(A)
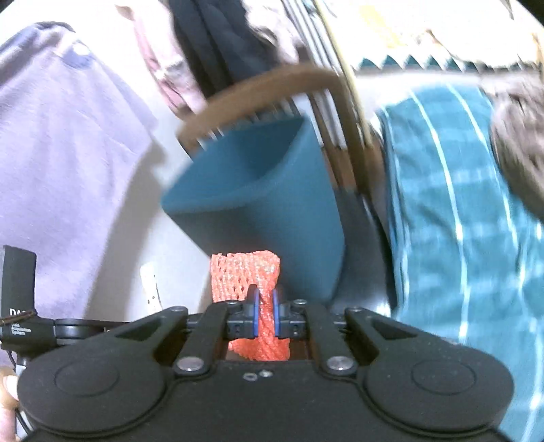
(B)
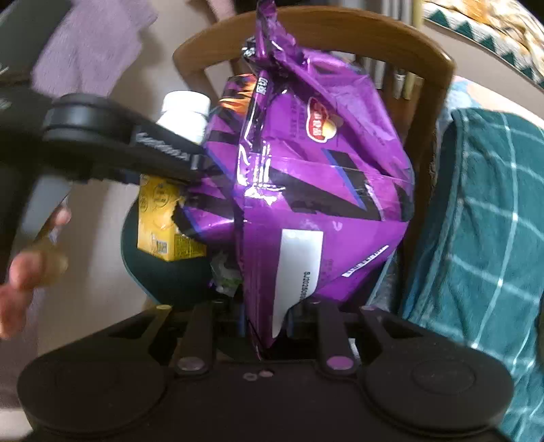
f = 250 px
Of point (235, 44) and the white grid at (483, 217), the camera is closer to the white grid at (483, 217).
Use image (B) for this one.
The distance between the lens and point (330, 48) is 29.9 cm.
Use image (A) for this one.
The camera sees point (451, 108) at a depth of 38.9 cm.
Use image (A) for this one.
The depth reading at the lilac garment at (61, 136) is 47.8 cm.
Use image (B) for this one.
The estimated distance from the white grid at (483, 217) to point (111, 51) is 75.0 cm.
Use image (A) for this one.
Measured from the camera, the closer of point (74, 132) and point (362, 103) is point (74, 132).
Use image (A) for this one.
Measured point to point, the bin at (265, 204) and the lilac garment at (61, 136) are 63.8 cm apart.
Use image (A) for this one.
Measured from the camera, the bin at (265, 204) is 26.4 cm away.
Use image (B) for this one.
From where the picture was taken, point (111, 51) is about 35.3 cm away.
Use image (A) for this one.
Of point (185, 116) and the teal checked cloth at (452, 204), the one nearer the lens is the teal checked cloth at (452, 204).
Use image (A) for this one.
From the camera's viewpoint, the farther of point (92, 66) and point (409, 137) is point (92, 66).
